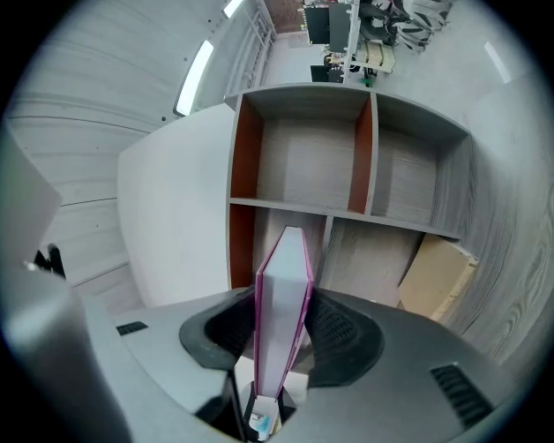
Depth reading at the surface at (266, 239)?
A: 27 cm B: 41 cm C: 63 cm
B
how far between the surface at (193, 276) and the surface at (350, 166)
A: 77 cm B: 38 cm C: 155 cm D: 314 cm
A
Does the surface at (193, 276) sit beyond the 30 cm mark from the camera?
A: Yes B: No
A
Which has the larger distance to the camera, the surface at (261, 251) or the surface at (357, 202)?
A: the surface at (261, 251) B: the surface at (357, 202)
A
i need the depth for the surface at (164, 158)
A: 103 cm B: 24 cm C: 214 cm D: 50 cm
D
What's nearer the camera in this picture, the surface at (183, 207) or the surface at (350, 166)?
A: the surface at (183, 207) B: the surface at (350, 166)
B
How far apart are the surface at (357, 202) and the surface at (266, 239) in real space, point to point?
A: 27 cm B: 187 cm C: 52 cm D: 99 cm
A
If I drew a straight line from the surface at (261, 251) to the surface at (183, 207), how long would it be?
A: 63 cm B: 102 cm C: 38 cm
C
